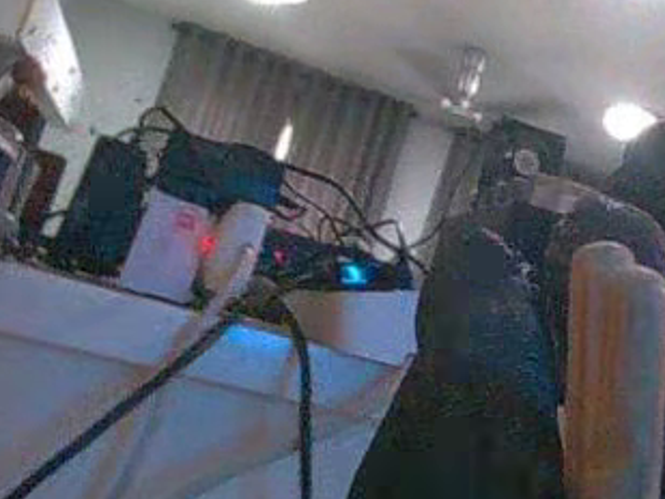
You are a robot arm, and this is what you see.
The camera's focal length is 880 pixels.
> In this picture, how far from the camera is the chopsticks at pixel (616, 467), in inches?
2.3 inches.
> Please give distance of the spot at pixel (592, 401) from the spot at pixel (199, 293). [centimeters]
51.2 centimeters.
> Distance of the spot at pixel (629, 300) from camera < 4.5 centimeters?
No.
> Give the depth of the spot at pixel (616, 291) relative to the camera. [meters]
0.060 meters.
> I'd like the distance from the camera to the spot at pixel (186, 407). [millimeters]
520 millimeters.
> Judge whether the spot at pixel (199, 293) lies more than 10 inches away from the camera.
Yes.
